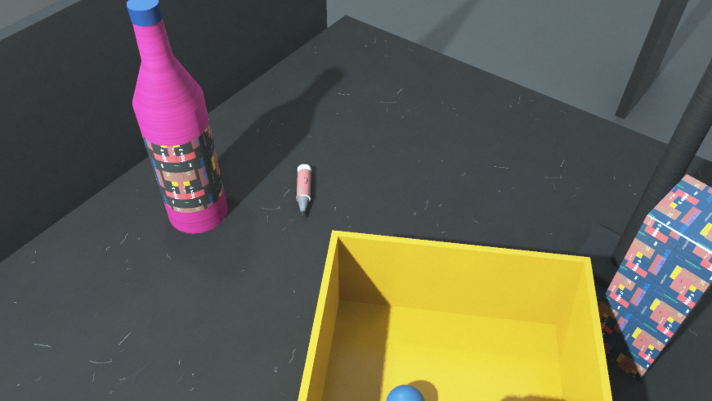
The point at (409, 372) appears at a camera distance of 665 mm.
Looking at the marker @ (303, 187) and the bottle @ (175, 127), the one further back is the marker.
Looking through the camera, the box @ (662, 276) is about 566 mm away.
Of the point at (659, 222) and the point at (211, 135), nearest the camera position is the point at (659, 222).
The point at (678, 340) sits 697 mm from the camera.
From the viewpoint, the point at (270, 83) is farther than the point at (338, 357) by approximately 333 mm.
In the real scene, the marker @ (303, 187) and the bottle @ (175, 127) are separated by 210 mm, point to point.
